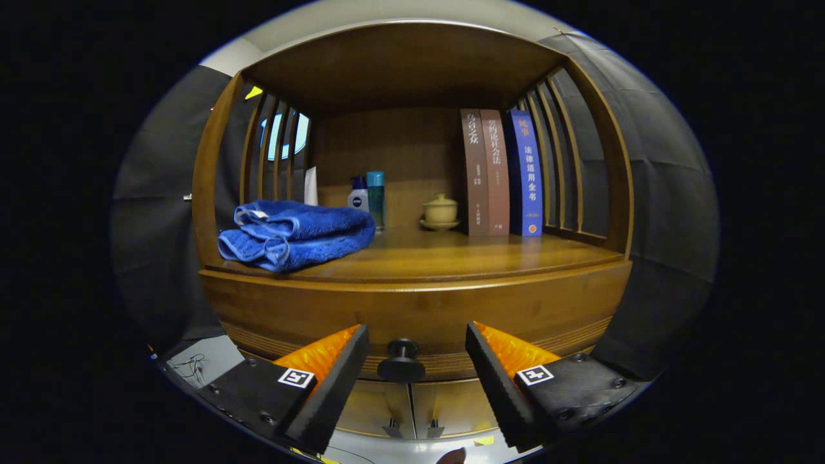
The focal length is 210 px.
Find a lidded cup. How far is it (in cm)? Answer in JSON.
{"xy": [441, 211], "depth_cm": 40.8}
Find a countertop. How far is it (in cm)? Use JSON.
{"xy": [451, 254], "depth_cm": 23.5}
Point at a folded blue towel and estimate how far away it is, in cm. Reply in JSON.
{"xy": [296, 233], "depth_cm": 19.2}
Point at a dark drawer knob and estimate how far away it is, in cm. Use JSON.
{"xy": [401, 361], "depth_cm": 13.4}
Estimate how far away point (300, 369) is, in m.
0.073
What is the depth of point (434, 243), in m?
0.302
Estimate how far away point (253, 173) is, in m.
0.272
